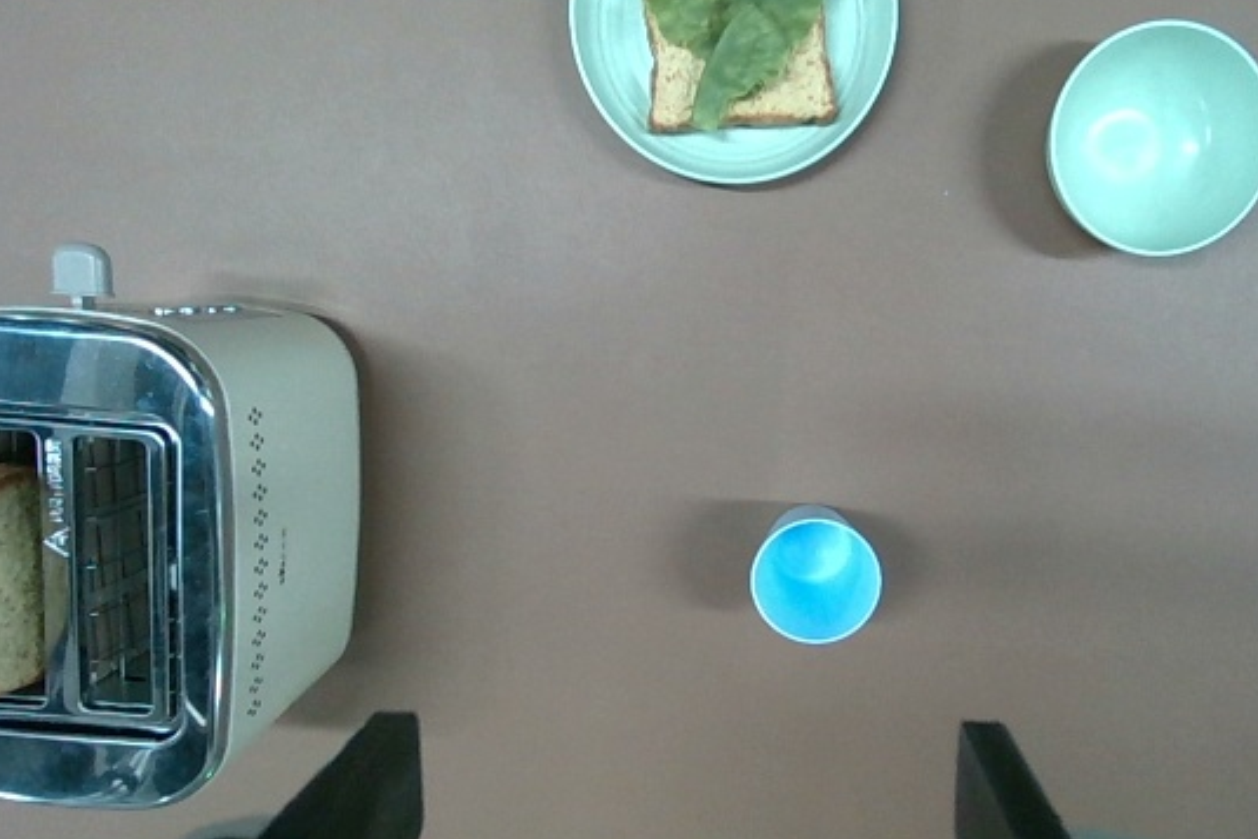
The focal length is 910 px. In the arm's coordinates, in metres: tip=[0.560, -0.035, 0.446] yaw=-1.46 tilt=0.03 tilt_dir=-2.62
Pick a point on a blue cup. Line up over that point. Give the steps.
Blue cup: pixel (817, 574)
Where the gripper would land: (726, 444)
Offset right in the image: about 0.059 m
Offset up in the image: about -0.086 m
Image right, in the arm's axes = (cos(yaw), sin(yaw)) = (cos(-1.46), sin(-1.46)) = (0.111, -0.994)
Image up, in the arm's axes = (-sin(yaw), cos(yaw)) = (0.994, 0.111)
Move = offset right * image right + offset up * image up = 0.059 * (0.111, -0.994) + (-0.086) * (0.994, 0.111) = (-0.079, -0.068) m
Goal = tip + move = (0.560, -0.035) + (-0.079, -0.068) = (0.481, -0.103) m
Distance to move = sqrt((-0.079)^2 + (-0.068)^2) = 0.104 m
Lined up already (within 0.02 m)? 0.104 >= 0.02, so no
